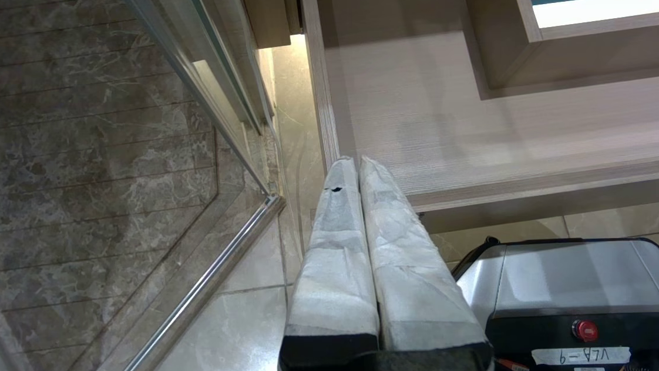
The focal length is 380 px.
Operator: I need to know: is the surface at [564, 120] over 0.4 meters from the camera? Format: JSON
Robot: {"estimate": true}
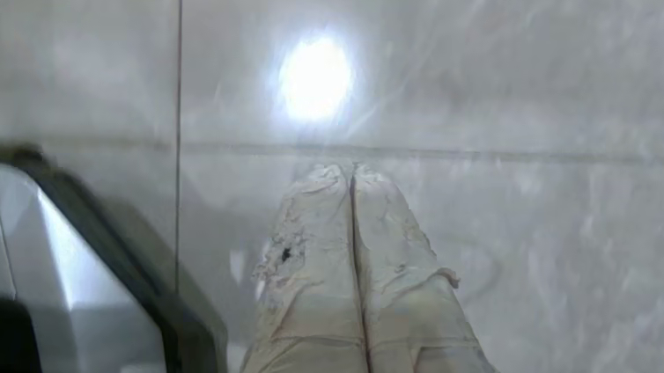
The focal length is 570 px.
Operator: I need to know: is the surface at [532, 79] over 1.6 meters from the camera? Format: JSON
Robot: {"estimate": false}
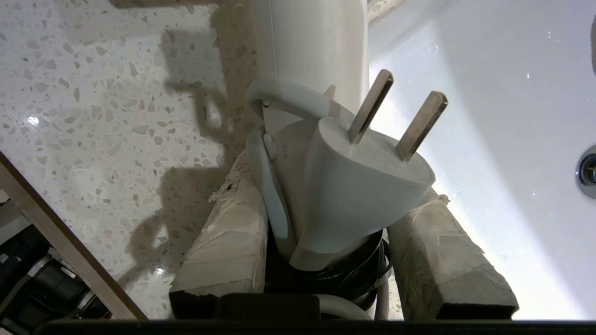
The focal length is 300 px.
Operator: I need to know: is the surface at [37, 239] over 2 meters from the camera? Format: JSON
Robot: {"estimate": false}
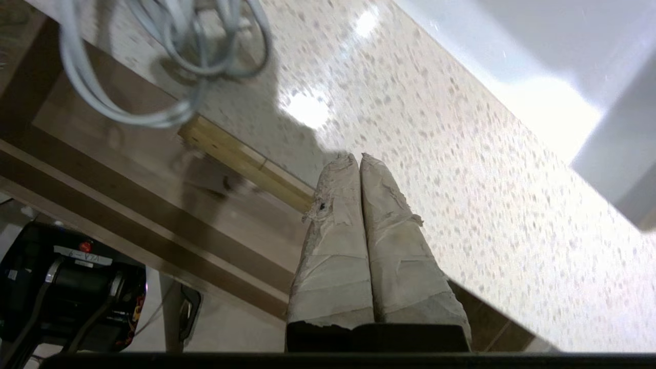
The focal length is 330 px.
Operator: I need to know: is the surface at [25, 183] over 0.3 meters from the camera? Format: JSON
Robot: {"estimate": true}
